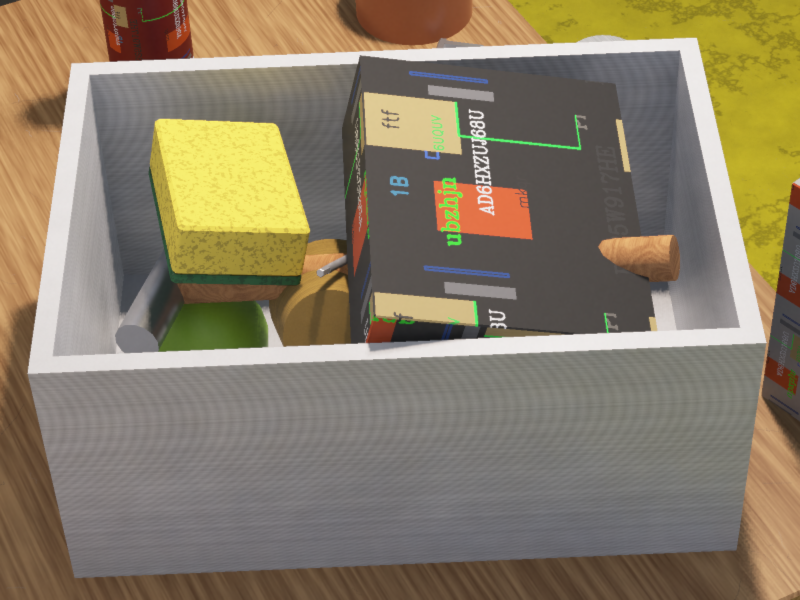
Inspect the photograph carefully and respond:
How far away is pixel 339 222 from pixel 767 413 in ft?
0.981

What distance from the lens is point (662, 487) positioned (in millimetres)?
1100

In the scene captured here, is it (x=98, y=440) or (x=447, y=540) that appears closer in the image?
(x=98, y=440)

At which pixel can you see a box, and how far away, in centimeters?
(486, 205), 108.6 centimeters

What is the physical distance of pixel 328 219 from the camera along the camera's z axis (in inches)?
50.65

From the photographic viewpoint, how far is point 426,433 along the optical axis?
3.486ft

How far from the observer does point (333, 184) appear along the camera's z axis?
1.266 meters

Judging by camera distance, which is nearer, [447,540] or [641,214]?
[447,540]

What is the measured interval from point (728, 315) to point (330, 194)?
311 millimetres

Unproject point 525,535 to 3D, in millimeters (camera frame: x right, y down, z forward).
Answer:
(71, 133, 1125)

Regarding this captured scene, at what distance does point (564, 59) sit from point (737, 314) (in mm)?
237

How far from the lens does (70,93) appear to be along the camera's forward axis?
118.6 centimetres

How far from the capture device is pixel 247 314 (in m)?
1.199

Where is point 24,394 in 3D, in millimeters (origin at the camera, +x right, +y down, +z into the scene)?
(-235, 59, 1244)

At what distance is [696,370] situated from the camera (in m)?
1.035

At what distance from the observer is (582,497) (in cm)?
110.4

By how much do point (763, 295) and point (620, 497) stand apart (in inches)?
9.61

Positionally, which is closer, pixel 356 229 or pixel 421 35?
pixel 356 229
